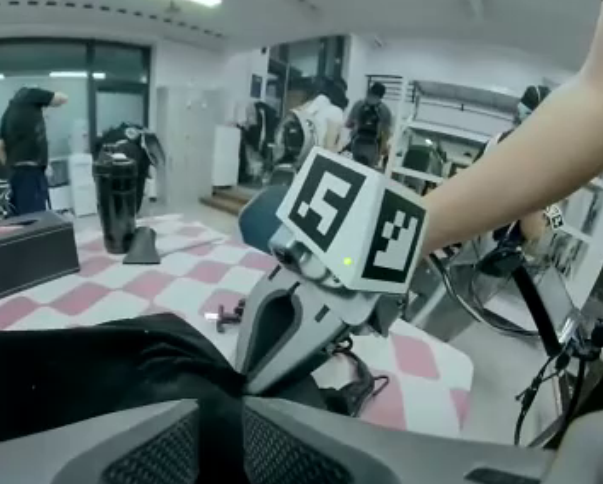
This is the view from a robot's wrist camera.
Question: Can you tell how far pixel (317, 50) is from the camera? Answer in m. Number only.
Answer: 4.70

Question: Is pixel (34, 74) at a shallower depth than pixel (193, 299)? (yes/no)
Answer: No.

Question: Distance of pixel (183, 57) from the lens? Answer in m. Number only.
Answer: 3.25

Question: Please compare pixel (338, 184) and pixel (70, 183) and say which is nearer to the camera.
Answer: pixel (338, 184)

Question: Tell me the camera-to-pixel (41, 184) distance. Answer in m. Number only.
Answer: 1.14

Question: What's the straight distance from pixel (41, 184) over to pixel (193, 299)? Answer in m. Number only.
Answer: 1.78

